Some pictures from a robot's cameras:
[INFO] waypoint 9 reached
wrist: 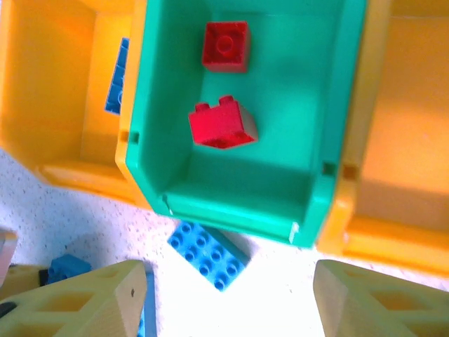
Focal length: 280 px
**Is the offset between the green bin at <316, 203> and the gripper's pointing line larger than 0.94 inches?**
yes

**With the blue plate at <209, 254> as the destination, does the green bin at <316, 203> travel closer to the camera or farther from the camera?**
farther

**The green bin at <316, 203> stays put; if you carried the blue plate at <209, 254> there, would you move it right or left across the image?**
right

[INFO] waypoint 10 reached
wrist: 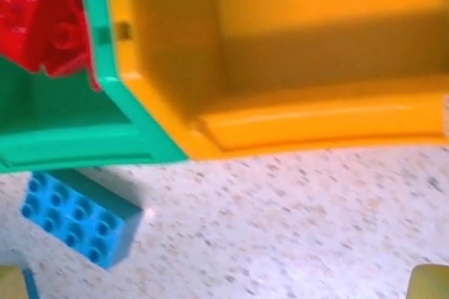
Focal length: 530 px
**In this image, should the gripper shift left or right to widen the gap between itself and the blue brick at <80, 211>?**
right

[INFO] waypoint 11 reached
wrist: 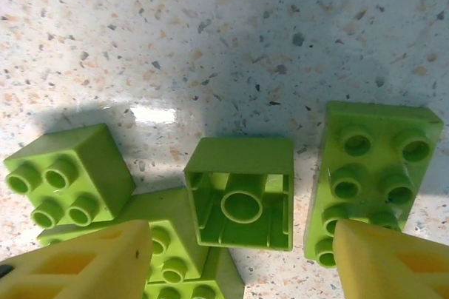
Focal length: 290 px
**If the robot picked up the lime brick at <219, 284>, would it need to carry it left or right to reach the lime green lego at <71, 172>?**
left

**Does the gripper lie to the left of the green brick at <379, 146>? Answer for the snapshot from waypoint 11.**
yes

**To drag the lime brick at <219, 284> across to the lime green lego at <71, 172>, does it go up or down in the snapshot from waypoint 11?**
up

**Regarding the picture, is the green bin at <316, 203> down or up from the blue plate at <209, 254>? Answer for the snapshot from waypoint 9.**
up

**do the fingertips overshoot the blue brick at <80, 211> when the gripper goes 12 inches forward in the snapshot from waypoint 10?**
yes

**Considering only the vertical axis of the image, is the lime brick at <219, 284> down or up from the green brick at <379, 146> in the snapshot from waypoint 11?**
down

